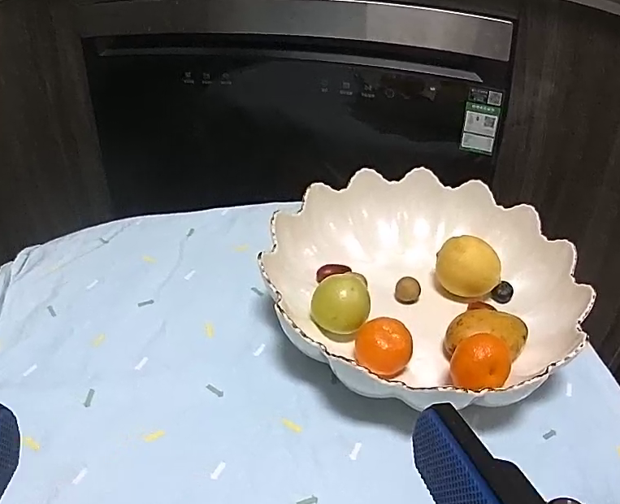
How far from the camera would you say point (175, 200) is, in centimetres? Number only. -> 78.4
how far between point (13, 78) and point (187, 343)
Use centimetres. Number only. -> 47.3
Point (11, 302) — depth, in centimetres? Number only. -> 41.9
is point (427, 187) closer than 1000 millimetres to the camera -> yes
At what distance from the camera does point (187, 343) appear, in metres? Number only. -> 0.405
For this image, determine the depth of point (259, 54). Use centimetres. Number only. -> 61.0
